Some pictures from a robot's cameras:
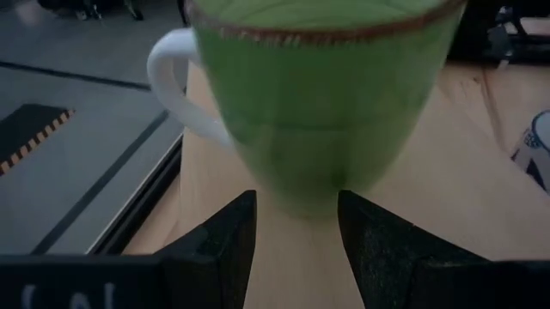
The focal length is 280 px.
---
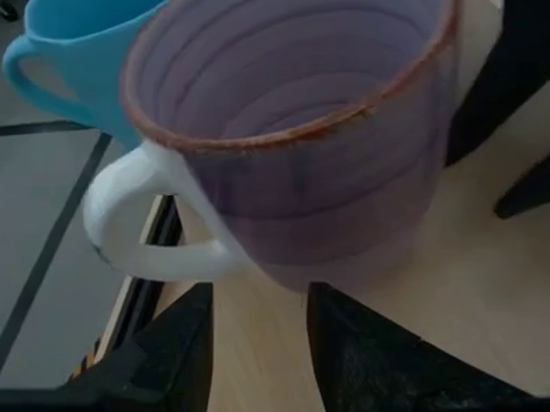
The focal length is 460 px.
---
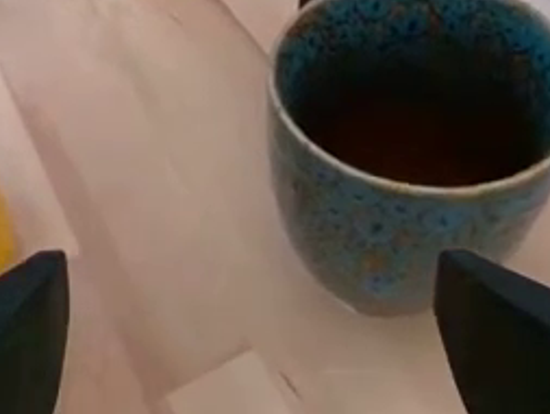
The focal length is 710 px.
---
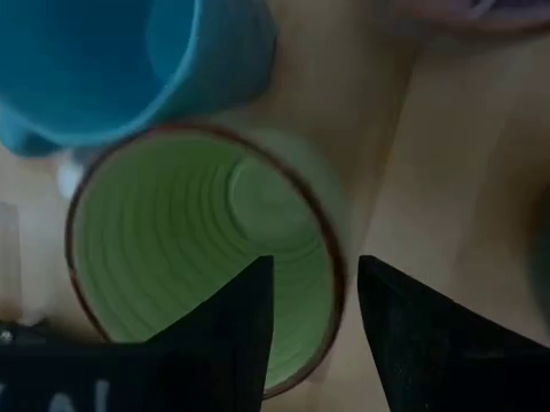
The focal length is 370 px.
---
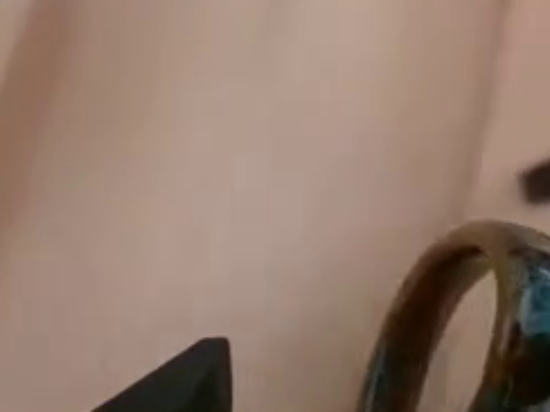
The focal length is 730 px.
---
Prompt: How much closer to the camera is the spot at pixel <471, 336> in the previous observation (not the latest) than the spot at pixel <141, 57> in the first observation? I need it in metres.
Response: 2.27 meters.

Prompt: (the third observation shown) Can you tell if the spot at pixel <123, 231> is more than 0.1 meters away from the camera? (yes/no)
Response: Yes.

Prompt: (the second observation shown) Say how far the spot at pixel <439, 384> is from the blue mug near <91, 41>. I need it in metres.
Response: 0.15 meters.

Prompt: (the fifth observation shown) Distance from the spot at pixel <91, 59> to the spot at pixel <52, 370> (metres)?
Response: 0.09 meters.

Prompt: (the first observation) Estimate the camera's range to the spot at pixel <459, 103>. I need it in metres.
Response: 0.41 meters.

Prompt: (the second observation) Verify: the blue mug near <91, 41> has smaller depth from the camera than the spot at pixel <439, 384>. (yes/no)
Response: No.

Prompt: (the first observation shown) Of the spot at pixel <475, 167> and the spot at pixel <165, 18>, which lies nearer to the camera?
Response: The spot at pixel <475, 167>.

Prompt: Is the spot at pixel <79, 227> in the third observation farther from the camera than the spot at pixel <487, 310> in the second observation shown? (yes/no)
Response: Yes.

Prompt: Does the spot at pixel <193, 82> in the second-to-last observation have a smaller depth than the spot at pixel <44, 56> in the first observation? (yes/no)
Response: Yes.

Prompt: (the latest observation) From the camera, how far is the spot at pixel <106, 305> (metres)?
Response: 0.20 meters.

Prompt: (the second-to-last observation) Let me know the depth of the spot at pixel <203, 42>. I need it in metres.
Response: 0.10 meters.

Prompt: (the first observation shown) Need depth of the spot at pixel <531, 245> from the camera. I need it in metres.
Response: 0.12 meters.

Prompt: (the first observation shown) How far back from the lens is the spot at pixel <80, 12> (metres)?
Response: 3.10 meters.

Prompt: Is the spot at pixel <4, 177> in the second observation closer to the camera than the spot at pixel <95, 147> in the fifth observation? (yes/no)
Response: No.

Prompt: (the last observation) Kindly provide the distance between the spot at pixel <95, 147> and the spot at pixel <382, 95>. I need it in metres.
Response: 0.08 meters.

